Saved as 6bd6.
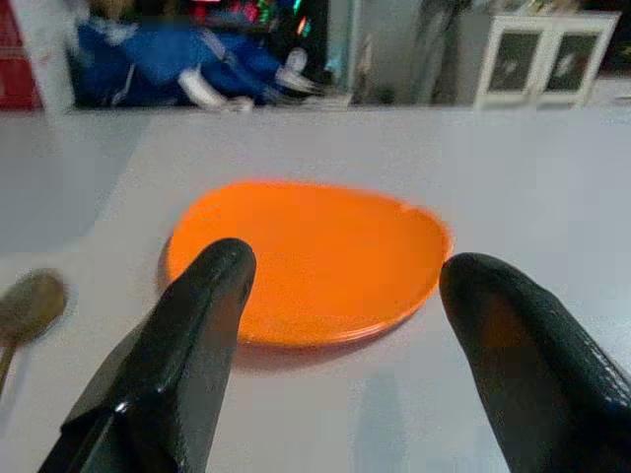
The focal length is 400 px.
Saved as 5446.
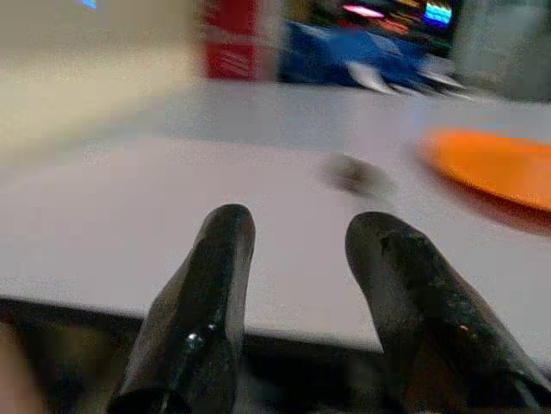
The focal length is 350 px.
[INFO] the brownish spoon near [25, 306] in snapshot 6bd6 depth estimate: 23.0cm
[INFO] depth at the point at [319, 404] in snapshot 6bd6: 19.5cm
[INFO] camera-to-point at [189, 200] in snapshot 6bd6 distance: 38.2cm
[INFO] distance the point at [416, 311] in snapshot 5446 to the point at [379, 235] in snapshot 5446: 2.1cm
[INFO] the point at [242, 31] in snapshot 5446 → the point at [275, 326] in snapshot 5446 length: 81.4cm
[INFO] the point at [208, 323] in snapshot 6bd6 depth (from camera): 7.0cm
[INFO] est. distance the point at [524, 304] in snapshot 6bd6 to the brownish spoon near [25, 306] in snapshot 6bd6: 26.6cm
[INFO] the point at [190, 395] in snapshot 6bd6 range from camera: 6.4cm
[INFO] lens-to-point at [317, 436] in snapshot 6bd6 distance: 18.0cm
